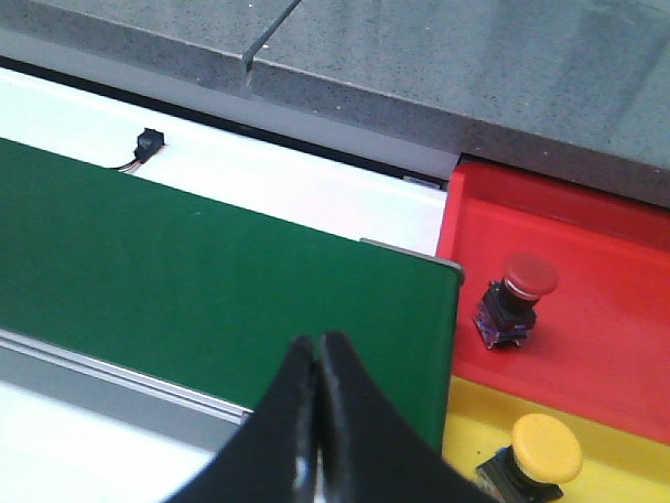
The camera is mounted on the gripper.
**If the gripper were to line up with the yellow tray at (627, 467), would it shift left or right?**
right

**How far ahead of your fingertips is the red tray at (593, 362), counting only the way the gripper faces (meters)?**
0.270

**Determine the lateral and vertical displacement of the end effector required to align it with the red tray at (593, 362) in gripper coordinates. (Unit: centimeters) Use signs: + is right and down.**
[21.5, 17.8]

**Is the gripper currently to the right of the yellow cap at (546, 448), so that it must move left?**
no

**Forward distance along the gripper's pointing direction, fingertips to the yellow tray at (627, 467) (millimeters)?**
192

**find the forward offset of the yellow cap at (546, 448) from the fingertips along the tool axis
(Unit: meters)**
0.139

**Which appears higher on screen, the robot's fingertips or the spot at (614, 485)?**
the robot's fingertips

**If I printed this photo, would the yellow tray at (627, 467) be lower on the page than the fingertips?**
yes

